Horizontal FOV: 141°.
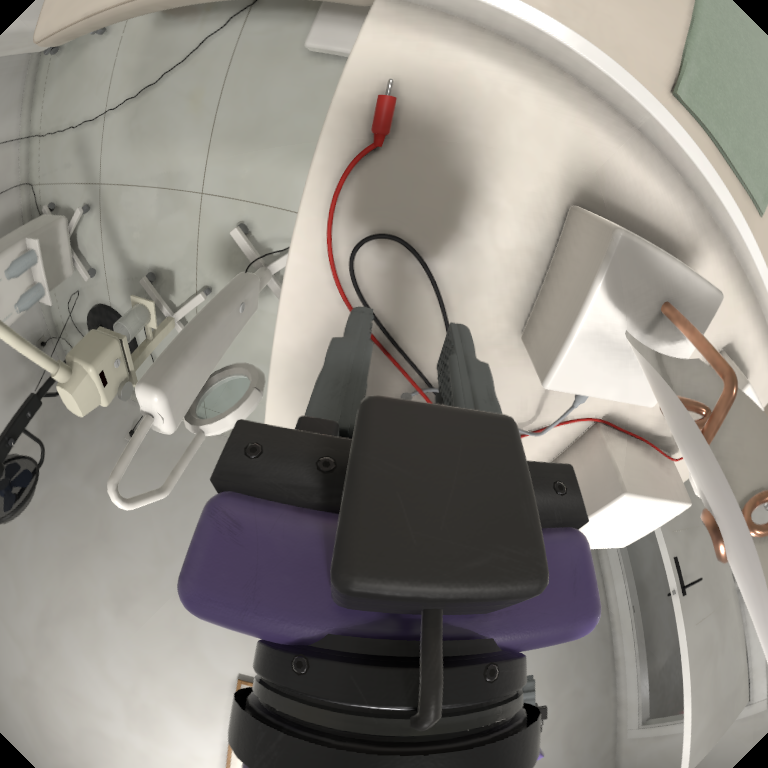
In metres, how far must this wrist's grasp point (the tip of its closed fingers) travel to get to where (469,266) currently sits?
0.112

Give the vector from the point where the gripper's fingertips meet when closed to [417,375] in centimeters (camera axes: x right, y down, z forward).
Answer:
(2.1, 1.5, 14.8)

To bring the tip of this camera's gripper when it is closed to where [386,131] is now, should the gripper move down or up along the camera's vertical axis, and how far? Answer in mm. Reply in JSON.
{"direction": "up", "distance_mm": 138}

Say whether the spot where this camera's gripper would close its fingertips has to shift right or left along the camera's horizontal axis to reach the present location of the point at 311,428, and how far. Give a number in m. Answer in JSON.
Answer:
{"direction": "left", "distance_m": 0.032}

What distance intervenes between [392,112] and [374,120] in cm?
1.3

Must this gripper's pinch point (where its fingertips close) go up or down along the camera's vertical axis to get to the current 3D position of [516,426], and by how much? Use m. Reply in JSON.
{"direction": "down", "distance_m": 0.031}

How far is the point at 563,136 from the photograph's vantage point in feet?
0.475

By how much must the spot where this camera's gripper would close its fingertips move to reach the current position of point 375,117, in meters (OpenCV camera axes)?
(-0.017, -0.146, -0.009)

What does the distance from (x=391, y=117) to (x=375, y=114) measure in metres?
0.010

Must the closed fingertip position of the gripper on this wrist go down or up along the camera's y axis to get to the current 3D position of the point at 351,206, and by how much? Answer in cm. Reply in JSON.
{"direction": "up", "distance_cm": 10.5}

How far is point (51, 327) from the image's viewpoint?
121.1 centimetres

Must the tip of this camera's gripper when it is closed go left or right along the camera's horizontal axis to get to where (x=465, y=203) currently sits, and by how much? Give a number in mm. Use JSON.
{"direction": "right", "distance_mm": 47}

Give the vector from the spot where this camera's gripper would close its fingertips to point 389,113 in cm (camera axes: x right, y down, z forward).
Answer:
(-0.8, -14.7, -1.1)

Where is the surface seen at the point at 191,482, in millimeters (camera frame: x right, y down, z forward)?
(-1033, 528, 1400)

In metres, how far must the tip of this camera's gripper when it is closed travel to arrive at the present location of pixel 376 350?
0.133

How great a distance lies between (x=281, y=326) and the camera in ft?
0.903

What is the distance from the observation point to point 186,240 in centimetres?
96.1

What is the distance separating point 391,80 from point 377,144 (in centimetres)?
4.8

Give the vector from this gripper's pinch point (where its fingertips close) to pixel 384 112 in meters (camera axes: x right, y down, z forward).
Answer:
(-0.011, -0.147, -0.012)

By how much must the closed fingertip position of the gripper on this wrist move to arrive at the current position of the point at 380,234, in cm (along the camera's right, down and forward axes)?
(-1.4, -8.6, 5.5)
